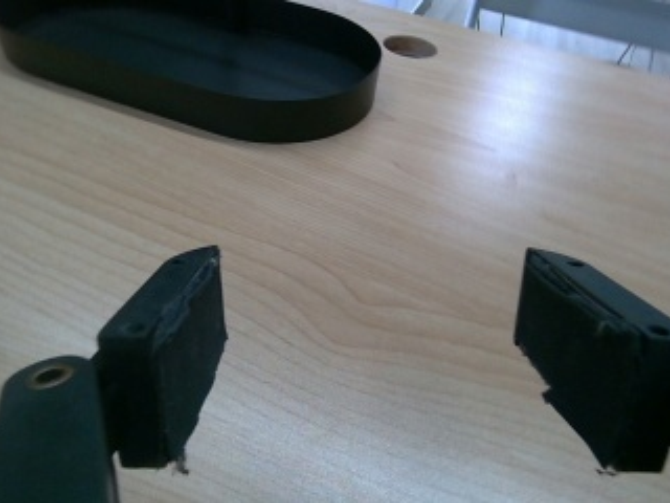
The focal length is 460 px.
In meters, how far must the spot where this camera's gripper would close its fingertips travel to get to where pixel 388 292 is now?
0.104

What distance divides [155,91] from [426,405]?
0.787 ft

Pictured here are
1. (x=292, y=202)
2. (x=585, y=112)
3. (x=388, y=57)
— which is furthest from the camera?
(x=388, y=57)

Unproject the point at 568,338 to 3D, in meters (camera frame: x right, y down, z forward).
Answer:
(0.042, 0.016, 0.081)

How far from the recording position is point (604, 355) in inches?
2.86

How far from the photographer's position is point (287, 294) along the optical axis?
206 mm

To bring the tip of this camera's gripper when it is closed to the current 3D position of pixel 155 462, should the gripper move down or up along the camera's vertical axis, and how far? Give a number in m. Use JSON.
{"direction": "down", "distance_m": 0.026}

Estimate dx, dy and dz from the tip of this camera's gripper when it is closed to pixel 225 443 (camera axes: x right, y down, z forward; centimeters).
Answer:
(-4.7, 6.1, 4.7)

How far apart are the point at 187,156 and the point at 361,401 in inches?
6.96

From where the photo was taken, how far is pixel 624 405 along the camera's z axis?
2.70 inches

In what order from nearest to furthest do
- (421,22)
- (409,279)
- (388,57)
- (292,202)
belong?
(409,279) → (292,202) → (388,57) → (421,22)

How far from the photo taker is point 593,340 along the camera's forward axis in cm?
7.5

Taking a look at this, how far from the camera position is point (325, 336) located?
194 mm

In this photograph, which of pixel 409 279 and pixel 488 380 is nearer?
pixel 488 380

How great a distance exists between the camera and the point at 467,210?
0.855 ft

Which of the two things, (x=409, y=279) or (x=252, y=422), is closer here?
(x=252, y=422)

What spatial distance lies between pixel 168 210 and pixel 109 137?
0.079 metres

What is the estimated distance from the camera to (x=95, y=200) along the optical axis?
0.775ft

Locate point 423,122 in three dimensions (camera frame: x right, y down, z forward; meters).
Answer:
(0.063, -0.091, 0.321)

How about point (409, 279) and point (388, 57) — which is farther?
point (388, 57)

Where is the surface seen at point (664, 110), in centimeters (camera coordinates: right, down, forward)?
(27.2, -11.7, 37.4)

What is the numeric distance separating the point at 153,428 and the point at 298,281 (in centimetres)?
14.5

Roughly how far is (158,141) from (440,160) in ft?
0.578

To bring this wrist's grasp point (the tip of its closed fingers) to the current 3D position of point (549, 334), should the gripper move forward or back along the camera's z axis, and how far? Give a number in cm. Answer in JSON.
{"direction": "back", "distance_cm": 2.6}

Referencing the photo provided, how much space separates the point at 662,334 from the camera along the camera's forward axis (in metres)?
0.067

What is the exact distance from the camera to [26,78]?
312 mm

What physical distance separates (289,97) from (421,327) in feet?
0.658
